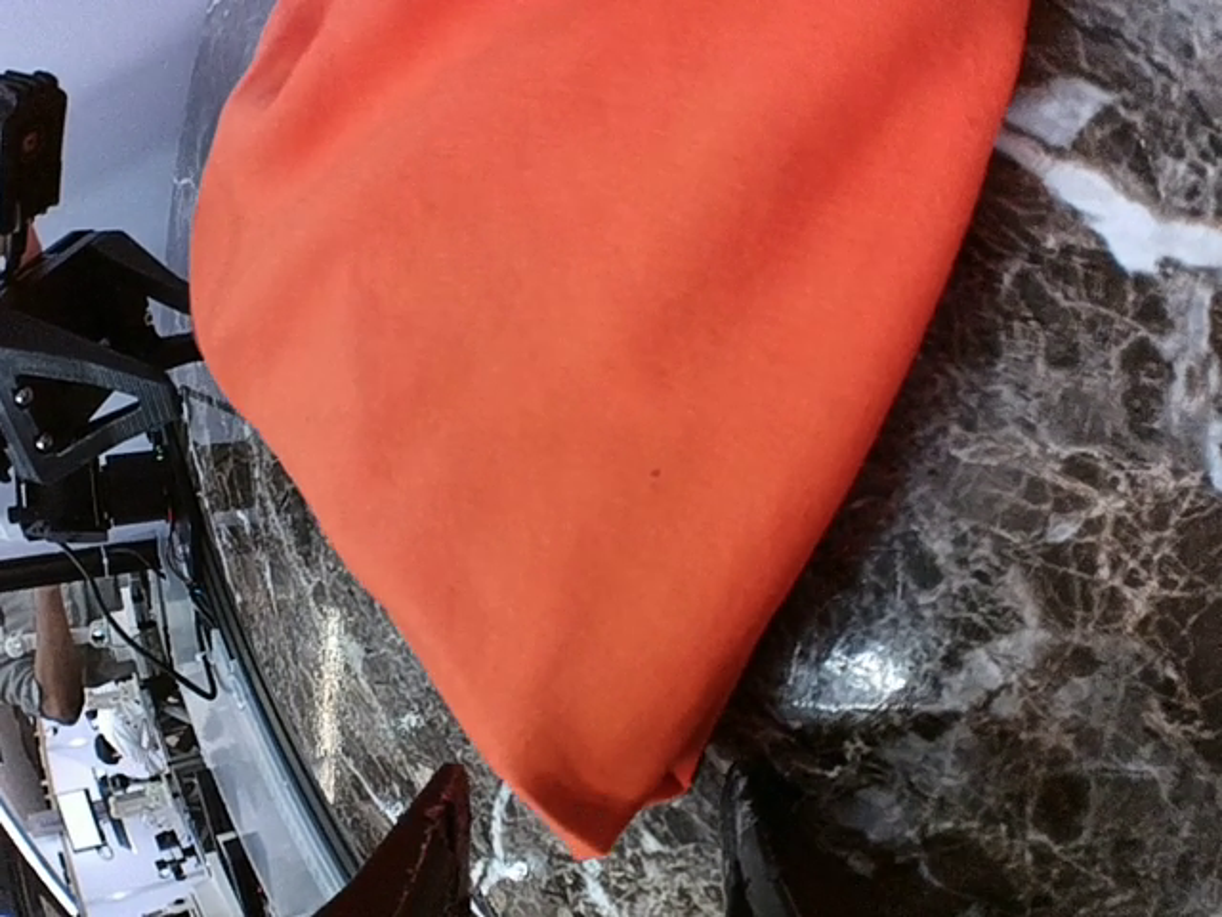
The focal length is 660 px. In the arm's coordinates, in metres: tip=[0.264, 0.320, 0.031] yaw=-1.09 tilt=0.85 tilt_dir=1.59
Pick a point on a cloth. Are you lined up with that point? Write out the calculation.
Cloth: at (569, 281)
Where the gripper would land, going straight down: (602, 788)
Error right in the picture ≈ -0.006 m
Error up in the picture ≈ 0.077 m
Picture right, in the arm's axes = (cos(yaw), sin(yaw)) = (cos(-1.09), sin(-1.09)) = (0.462, -0.887)
Picture up, in the arm's axes = (-sin(yaw), cos(yaw)) = (0.887, 0.462)
Move = error right · picture right + error up · picture up = -0.006 · (0.462, -0.887) + 0.077 · (0.887, 0.462) = (0.066, 0.041) m
New position = tip + move = (0.264, 0.320) + (0.066, 0.041) = (0.330, 0.361) m
Distance to move = √(0.066² + 0.041²) = 0.078 m
Lined up (within 0.02 m)? 0.078 ≥ 0.02, so no
